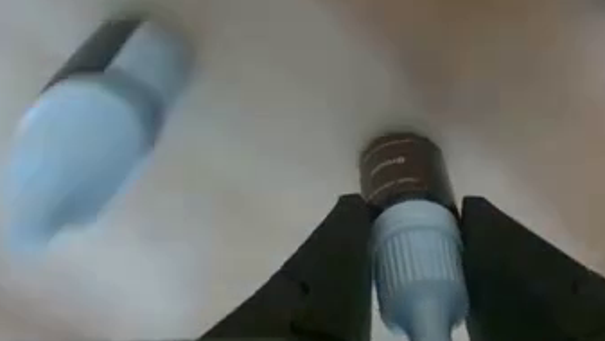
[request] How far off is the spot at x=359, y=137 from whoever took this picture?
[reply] I'd say 12.4 centimeters.
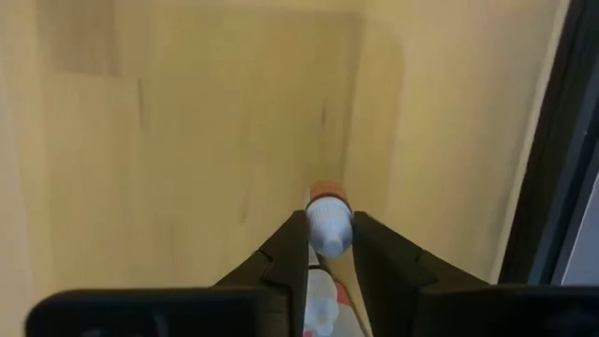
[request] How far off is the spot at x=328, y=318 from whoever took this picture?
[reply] I'd say 11.6 centimeters.
